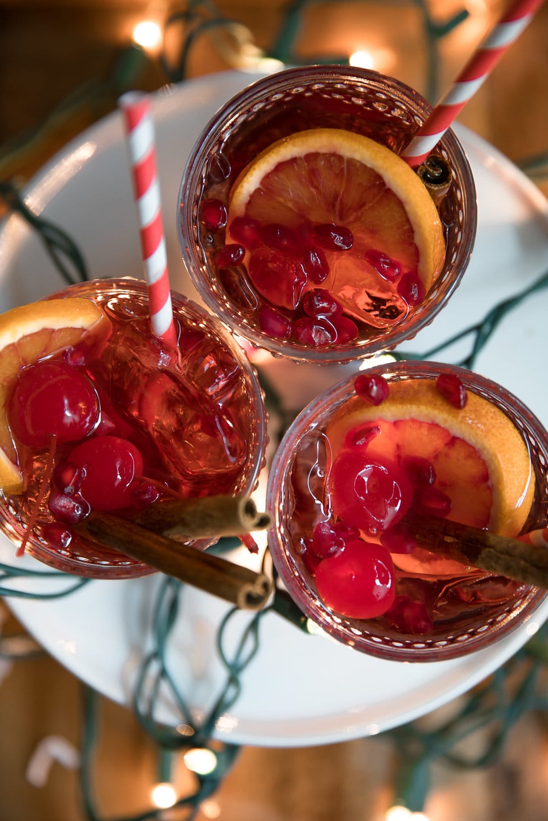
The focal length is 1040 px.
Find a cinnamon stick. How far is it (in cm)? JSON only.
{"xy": [180, 560], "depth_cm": 27.7}
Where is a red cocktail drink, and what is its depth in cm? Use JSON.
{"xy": [322, 214], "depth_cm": 35.6}
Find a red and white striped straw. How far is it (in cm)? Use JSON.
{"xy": [148, 212], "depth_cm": 27.5}
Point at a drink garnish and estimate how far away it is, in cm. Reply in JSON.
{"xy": [336, 225], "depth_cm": 35.4}
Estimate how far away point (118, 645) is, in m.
0.378
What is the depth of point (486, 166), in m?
0.382
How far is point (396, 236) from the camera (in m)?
0.345
